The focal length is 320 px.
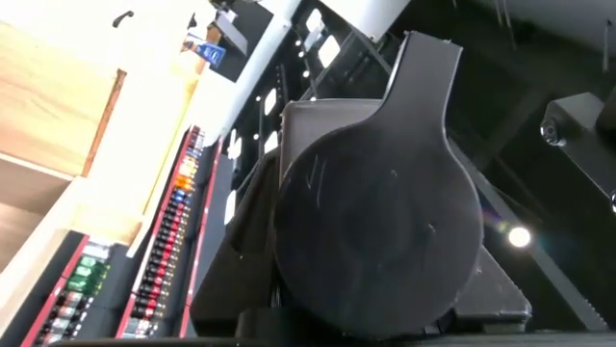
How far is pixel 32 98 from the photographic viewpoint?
0.640 m

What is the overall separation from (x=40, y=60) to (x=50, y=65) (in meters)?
0.016

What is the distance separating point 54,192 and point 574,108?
0.982 metres

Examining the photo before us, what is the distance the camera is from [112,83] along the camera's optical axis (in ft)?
2.121

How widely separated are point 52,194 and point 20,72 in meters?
0.303

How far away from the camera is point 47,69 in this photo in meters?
0.613

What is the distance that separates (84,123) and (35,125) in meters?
0.099

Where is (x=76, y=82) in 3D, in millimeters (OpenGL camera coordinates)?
(-477, 185, -635)

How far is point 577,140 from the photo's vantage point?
19.5 cm

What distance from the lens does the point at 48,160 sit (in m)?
0.724

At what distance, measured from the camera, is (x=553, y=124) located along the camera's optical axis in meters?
0.209

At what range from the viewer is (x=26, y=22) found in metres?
0.565

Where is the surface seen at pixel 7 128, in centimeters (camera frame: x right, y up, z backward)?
(-65.0, 9.4, -66.5)

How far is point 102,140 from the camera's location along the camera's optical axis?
720 millimetres

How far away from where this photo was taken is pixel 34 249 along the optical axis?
0.580 m

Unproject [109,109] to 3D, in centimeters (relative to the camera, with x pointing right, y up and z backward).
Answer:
(-43.6, 13.8, -67.8)
